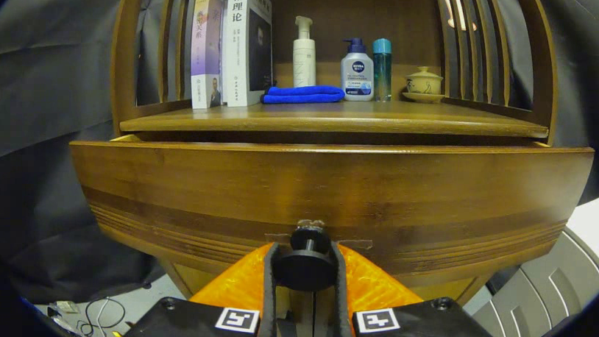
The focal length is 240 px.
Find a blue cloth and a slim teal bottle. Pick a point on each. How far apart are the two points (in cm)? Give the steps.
Blue cloth: at (313, 93), depth ~ 39.1 cm
Slim teal bottle: at (381, 45), depth ~ 39.8 cm
Offset in the image plane ~ 17.4 cm
Depth offset = 39.8 - 39.1 = 0.7 cm
Straight-line distance = sqrt(offset in the image plane**2 + depth offset**2) = sqrt(17.4**2 + 0.7**2) = 17.4 cm
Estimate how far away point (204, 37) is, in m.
0.324
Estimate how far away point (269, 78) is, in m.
0.466
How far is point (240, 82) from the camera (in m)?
0.350
